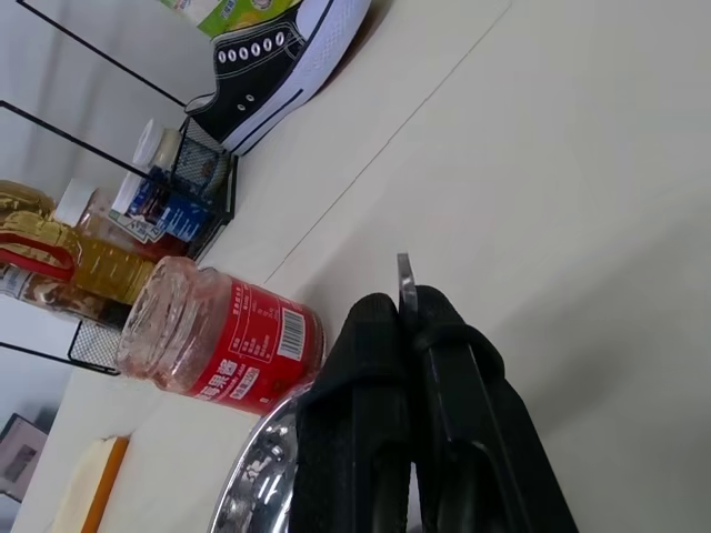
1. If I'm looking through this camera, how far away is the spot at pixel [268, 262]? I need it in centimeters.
~32.6 centimeters
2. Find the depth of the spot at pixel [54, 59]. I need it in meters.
~0.554 meters
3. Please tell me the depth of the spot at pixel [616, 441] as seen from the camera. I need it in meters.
~0.101 meters
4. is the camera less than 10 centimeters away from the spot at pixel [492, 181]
Nope
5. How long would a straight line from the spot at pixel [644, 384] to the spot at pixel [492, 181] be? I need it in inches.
~3.7 inches
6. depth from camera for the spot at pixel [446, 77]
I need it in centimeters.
~23.7 centimeters
